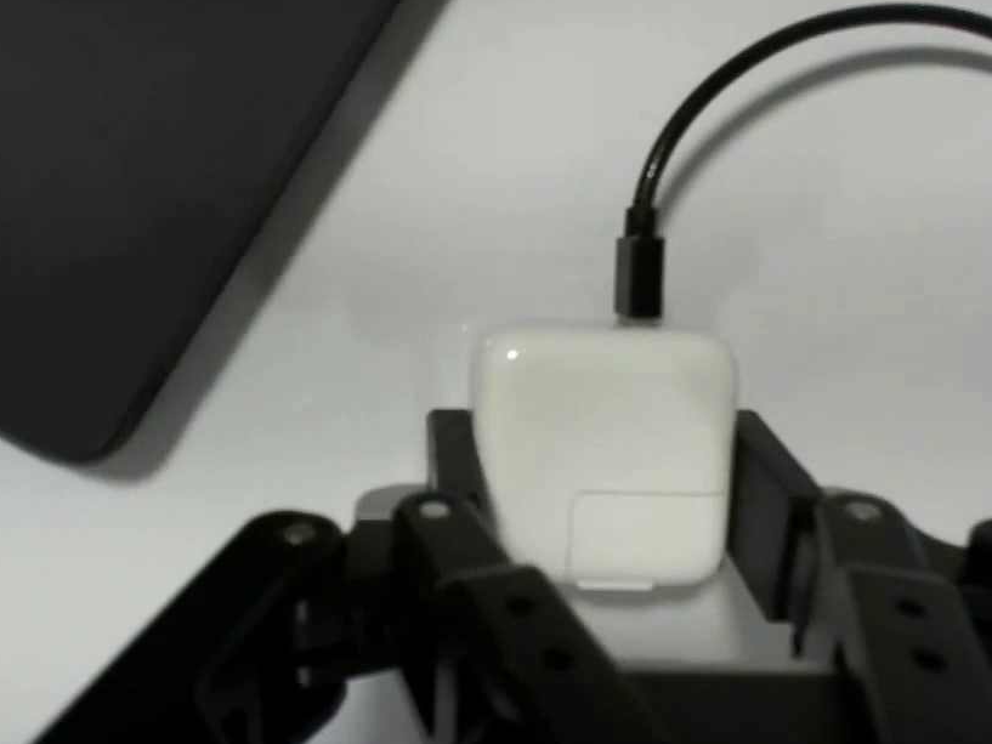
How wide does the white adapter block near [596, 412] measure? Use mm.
42 millimeters or so.

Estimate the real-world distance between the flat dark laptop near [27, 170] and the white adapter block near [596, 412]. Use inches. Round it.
It's about 4 inches.

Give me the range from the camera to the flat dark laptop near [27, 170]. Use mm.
Roughly 154 millimeters.

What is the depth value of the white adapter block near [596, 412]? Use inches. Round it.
Looks like 6 inches.

